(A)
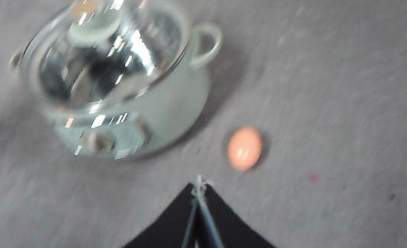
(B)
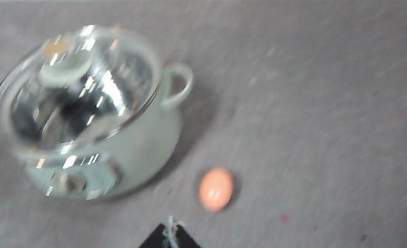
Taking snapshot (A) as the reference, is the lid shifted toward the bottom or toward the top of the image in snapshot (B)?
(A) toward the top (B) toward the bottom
(B)
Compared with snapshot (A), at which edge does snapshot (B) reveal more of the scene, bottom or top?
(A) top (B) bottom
(A)
